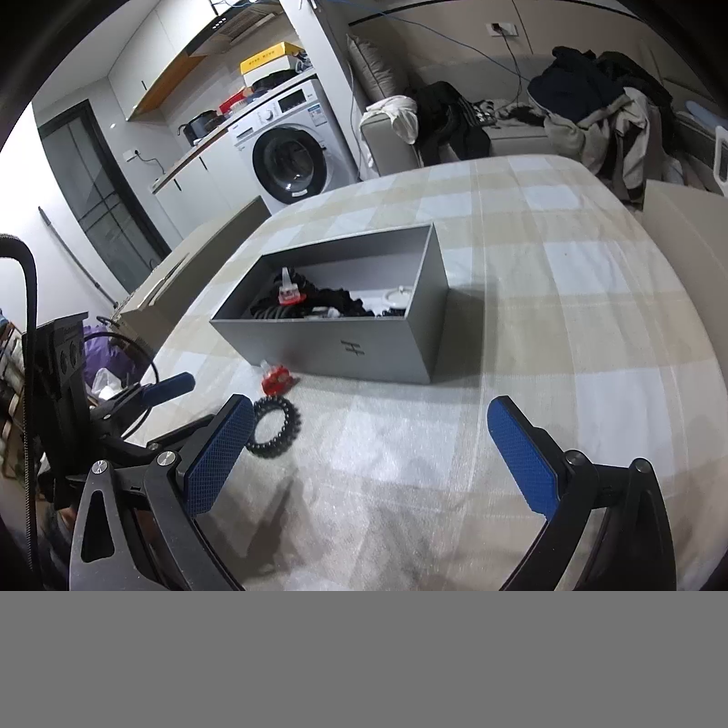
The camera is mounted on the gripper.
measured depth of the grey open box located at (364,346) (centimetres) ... 16
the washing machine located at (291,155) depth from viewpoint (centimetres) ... 129
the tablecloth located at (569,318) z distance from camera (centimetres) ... 17
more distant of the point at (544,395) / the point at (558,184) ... point at (558,184)
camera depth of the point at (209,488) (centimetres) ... 6
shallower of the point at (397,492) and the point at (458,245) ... point at (397,492)
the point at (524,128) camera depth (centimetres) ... 81
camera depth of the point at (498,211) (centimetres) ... 29
